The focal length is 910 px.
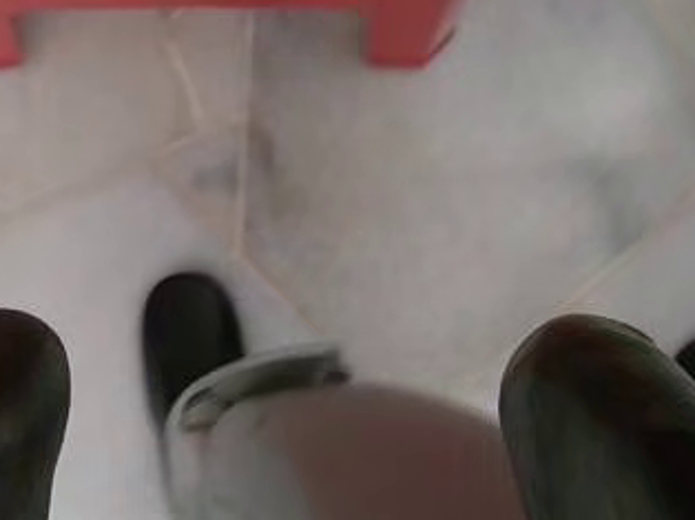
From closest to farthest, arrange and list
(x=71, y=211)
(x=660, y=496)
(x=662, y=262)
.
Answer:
(x=660, y=496), (x=71, y=211), (x=662, y=262)

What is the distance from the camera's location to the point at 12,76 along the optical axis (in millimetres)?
587

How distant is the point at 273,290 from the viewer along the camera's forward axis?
2.017ft

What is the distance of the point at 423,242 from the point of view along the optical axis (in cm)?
62.9

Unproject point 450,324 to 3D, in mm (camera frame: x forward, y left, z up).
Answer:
(633, -70, -46)

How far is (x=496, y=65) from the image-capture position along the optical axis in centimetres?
63.6

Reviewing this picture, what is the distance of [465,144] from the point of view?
2.077 ft

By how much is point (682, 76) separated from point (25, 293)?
18.64 inches

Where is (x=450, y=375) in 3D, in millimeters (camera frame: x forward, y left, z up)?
(633, -70, -82)

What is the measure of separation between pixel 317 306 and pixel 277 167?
3.90 inches

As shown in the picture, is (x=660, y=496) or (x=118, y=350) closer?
(x=660, y=496)

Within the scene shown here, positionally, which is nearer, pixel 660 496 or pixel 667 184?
pixel 660 496

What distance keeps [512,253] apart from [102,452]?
316 millimetres

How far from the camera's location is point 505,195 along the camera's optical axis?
2.091 ft

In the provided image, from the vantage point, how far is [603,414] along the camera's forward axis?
0.085 metres

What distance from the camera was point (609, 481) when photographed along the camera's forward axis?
81mm

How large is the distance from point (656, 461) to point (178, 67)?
1.852ft

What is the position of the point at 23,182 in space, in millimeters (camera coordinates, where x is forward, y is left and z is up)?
(589, 220, 53)

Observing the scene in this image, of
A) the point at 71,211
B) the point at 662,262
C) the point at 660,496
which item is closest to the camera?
the point at 660,496

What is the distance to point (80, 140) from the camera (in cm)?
59.4

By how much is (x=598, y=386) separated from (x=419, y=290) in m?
0.540

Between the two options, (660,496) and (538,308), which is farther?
(538,308)

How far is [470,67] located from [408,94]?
46 mm
